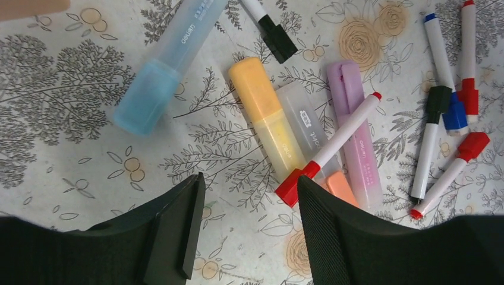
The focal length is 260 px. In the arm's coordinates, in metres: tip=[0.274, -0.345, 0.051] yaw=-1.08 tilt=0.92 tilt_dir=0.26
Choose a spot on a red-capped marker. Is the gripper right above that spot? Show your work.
Red-capped marker: pixel (339, 139)
Spot straight below the gripper: (235, 171)
Error right in the picture ≈ 0.068 m
Error up in the picture ≈ 0.023 m
Picture right, in the arm's axes = (cos(yaw), sin(yaw)) = (cos(-1.08), sin(-1.08)) = (0.471, -0.882)
Picture up, in the arm's axes = (-sin(yaw), cos(yaw)) = (0.882, 0.471)
Move = error right × picture right + error up × picture up = 0.068 × (0.471, -0.882) + 0.023 × (0.882, 0.471) = (0.052, -0.049) m
Goal = tip + move = (0.274, -0.345) + (0.052, -0.049) = (0.326, -0.394) m
Distance to move = √(0.052² + (-0.049)²) = 0.071 m
Lined up (within 0.02 m)? 0.071 ≥ 0.02, so no
